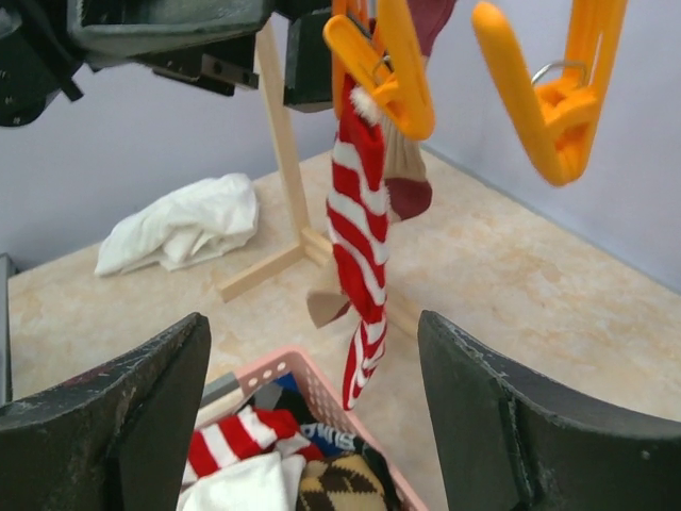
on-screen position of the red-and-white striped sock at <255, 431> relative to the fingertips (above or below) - below
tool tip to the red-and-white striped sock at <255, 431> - 23.9cm
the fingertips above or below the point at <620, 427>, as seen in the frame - above
